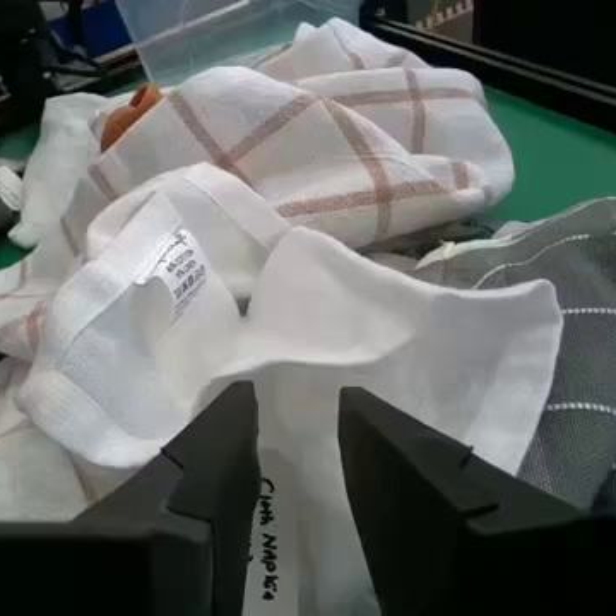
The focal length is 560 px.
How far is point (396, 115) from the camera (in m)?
0.291
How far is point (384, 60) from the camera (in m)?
0.310
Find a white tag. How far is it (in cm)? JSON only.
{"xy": [0, 180], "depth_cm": 51.9}
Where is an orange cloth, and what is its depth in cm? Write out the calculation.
Pixel: (125, 117)
Opposite edges: (100, 138), (156, 87)
Apparent span = sqrt((156 - 100)^2 + (138 - 87)^2) = 76 px
Real span ≈ 3.9 cm
Distance from the camera = focal length * real span / apparent span = 560 * 3.9 / 76 = 28.7 cm
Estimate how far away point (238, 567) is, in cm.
8.1
